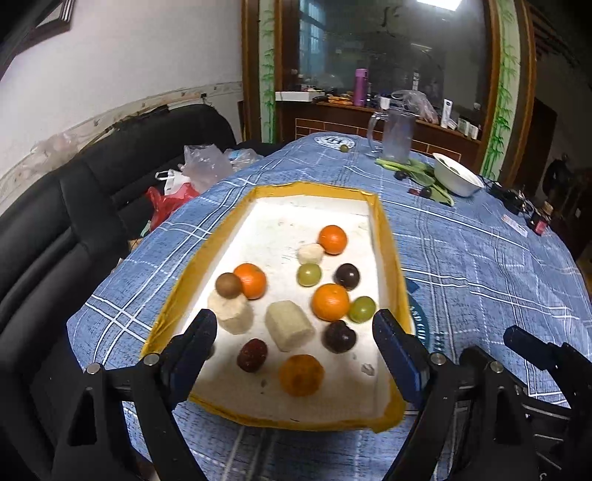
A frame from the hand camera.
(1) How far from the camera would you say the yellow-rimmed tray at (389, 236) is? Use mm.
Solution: roughly 234 millimeters
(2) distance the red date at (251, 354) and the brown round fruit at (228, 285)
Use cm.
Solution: roughly 5.9 centimeters
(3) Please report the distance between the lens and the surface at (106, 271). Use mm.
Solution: roughly 629 millimeters
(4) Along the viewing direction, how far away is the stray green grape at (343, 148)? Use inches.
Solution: roughly 23.0 inches
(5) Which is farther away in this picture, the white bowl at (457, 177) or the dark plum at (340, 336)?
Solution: the white bowl
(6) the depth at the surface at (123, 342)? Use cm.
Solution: roughly 15.5 centimeters
